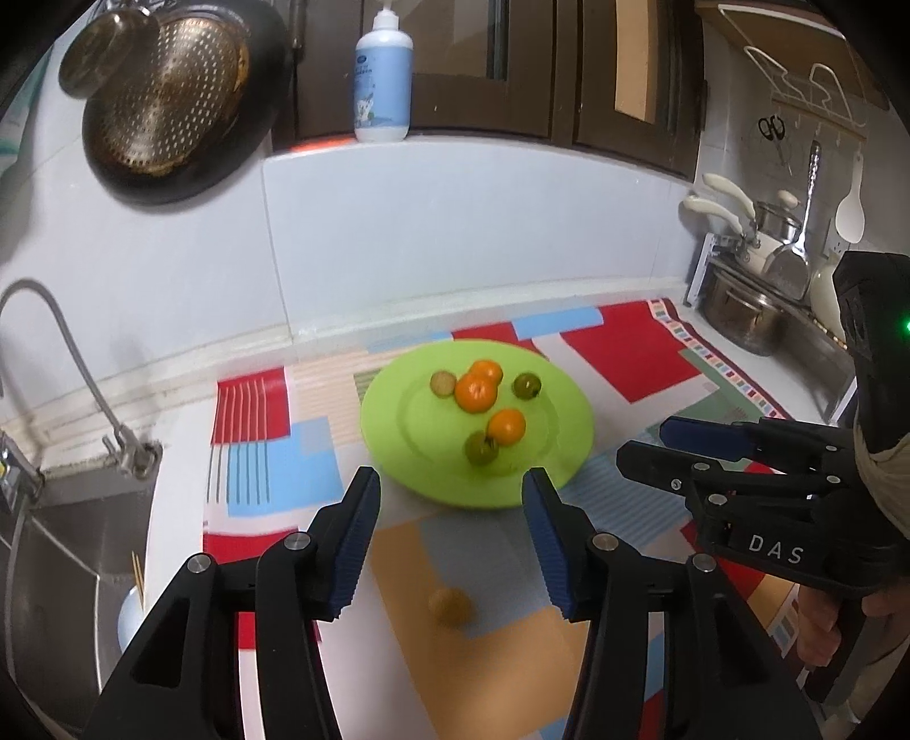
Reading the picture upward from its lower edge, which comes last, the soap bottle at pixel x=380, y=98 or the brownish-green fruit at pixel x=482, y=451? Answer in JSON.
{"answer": "the soap bottle"}

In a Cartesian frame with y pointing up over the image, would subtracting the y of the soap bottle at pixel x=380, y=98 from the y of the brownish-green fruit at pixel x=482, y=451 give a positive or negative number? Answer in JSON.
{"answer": "negative"}

